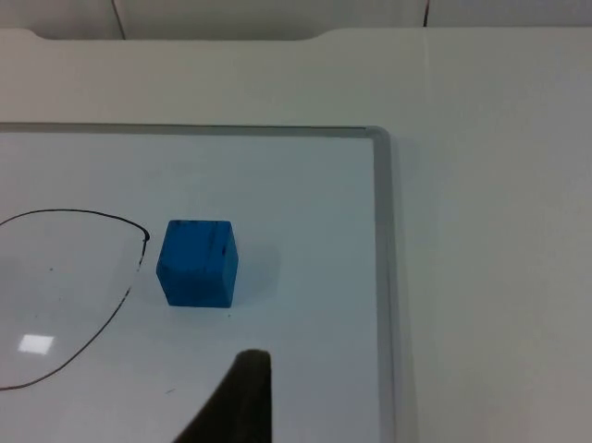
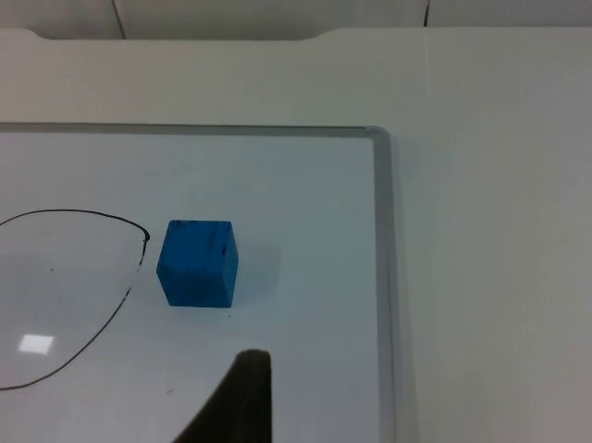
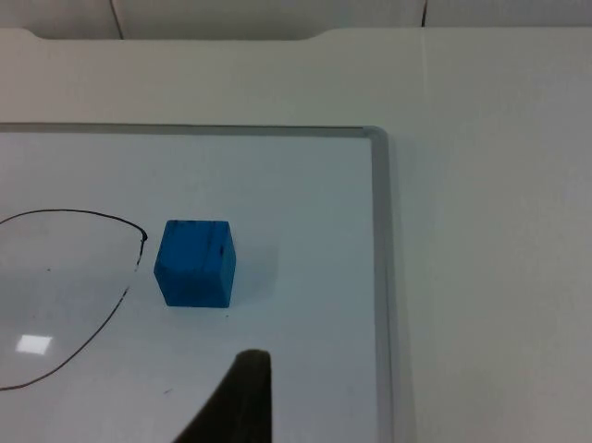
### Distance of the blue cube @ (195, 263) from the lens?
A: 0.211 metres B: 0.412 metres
B

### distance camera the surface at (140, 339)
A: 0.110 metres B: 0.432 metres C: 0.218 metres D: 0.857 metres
B

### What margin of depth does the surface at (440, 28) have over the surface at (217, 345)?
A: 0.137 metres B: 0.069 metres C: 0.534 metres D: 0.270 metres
D

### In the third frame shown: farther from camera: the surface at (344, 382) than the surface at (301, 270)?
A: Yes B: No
B

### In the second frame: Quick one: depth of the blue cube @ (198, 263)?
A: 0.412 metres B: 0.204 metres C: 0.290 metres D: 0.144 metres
A

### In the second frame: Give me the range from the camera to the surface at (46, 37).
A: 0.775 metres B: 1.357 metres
A

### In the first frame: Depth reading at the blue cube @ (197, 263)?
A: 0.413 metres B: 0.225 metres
A

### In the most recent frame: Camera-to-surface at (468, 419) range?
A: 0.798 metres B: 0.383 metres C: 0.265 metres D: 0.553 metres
B

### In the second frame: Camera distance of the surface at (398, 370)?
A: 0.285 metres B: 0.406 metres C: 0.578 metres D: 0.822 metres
B

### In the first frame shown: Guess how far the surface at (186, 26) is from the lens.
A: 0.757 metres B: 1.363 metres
A

